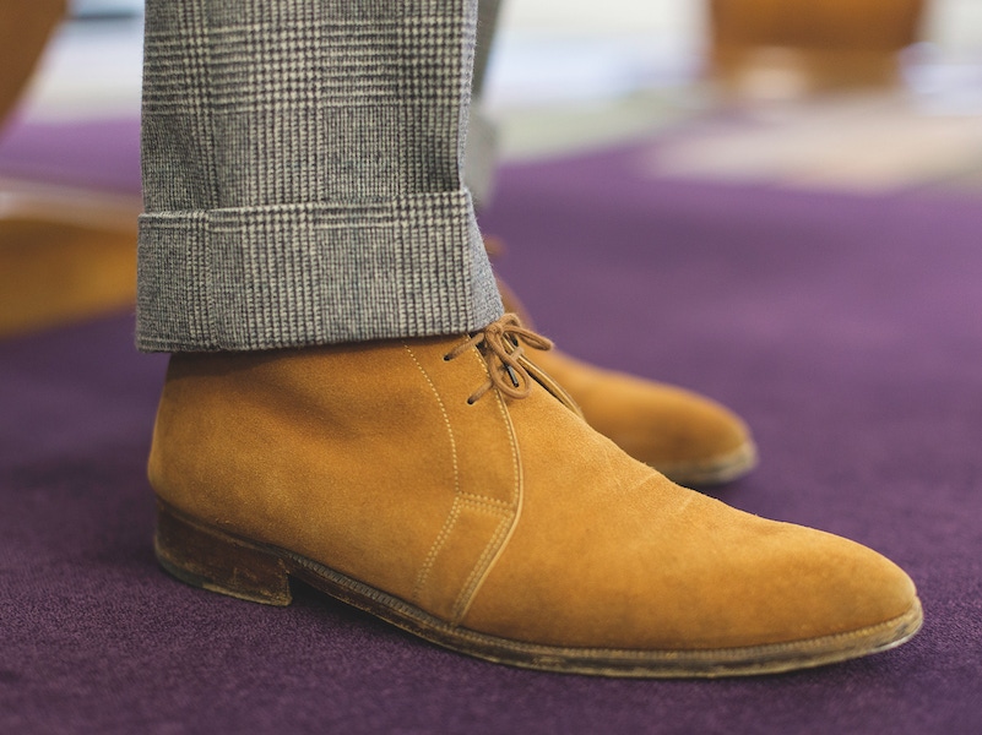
How wide must the gripper open to fit around the shoelace bow, in mm? No need to be exact. Answer: Approx. 37 millimetres
I need the width of the tan suede boot at pixel (493, 518). Use mm. No need to be exact. Answer: Approx. 119 millimetres
Can you tell how far the shoelace bow is from the camera, in mm? No need to be exact. Answer: Approx. 660 millimetres
